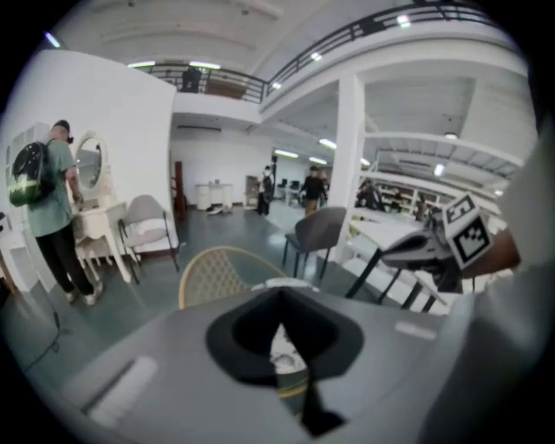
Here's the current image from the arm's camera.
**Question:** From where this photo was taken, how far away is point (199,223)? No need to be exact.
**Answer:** Around 2.55 m.

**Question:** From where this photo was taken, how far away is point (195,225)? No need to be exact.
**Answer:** Around 2.45 m.

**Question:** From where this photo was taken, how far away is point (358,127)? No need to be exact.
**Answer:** Around 1.16 m.

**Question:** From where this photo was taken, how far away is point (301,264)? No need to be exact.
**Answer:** Around 1.62 m.

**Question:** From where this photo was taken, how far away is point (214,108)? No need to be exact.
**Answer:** Around 2.14 m.

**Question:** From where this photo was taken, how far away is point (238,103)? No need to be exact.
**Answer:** Around 2.36 m.

